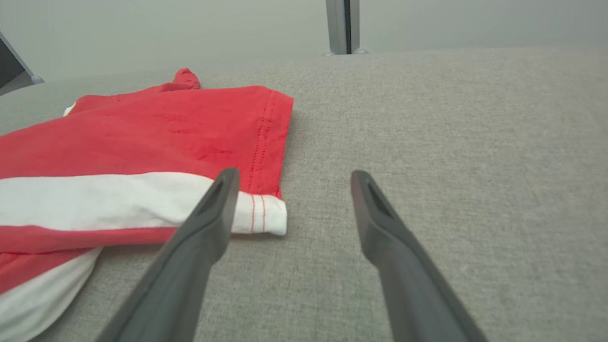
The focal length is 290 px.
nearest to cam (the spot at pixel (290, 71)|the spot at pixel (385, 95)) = the spot at pixel (385, 95)
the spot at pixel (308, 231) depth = 0.15 m
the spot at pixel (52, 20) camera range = 0.73 m
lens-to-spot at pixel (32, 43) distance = 0.81 m
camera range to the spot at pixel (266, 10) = 0.59 m
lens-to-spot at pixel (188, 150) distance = 0.18 m
